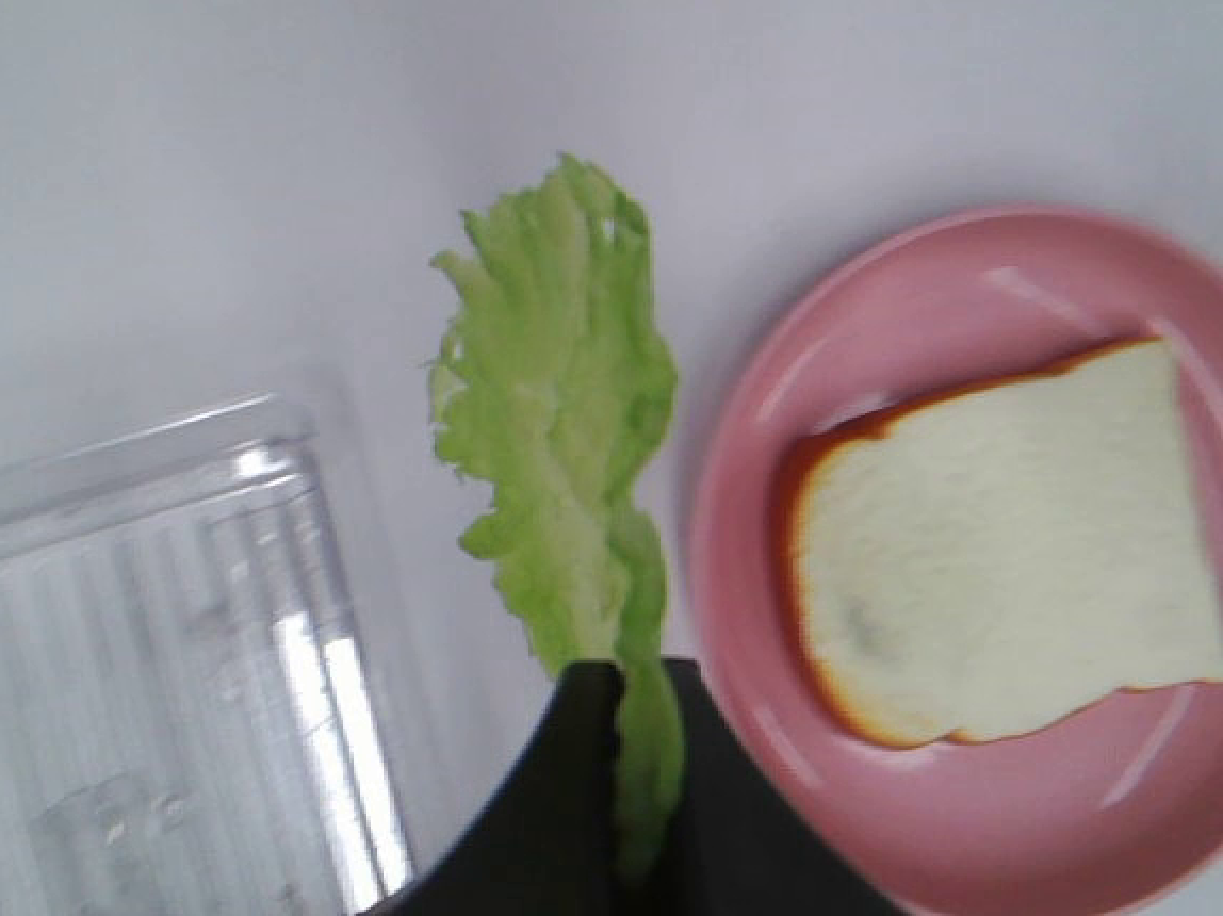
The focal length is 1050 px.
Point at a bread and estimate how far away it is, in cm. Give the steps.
Location: (993, 561)
Endpoints: (786, 614), (1194, 505)
Size in pixels = √((1194 − 786)² + (614 − 505)²) = 422 px
True size ≈ 12.8 cm
Depth = focal length × true size ÷ size in pixels = 1050 × 12.8 ÷ 422 = 31.8 cm
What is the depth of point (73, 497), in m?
0.296
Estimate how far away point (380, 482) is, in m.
0.309
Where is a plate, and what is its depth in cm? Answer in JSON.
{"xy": [1060, 827], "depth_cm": 32.7}
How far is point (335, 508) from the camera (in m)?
0.307
